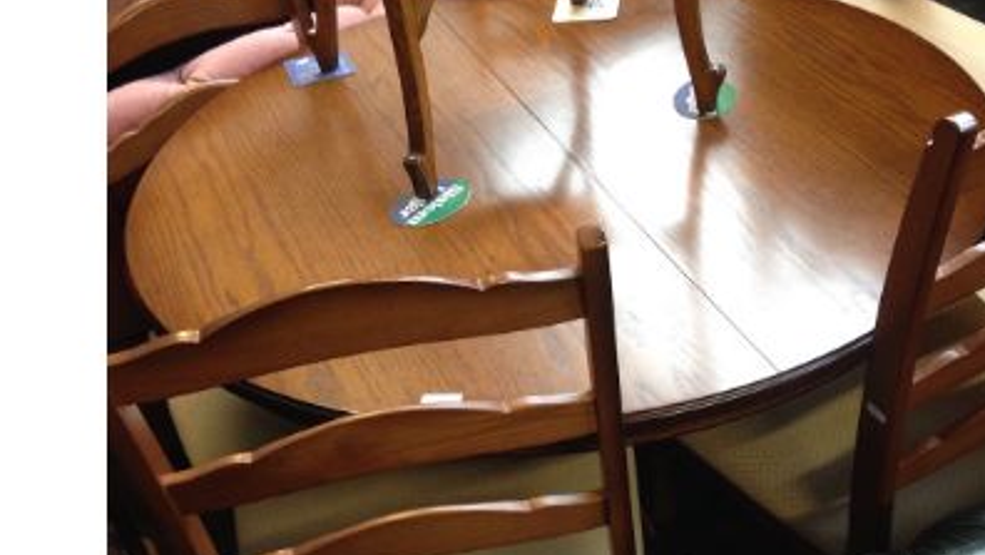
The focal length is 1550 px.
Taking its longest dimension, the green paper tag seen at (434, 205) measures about 9 centimetres.
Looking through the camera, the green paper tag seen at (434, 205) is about 175 centimetres away.
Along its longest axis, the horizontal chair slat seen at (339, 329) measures 39 centimetres.
